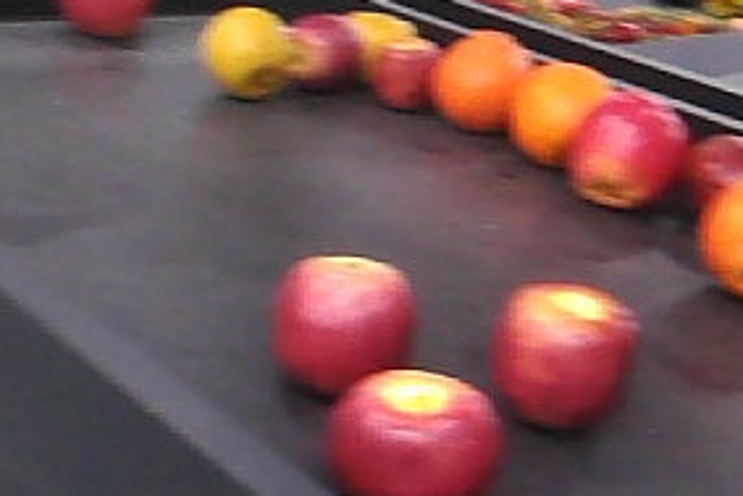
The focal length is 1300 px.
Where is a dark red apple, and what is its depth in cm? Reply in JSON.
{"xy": [628, 143], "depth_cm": 106.2}
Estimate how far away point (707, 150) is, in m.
1.08
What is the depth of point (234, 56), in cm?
122.0
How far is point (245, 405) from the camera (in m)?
0.71
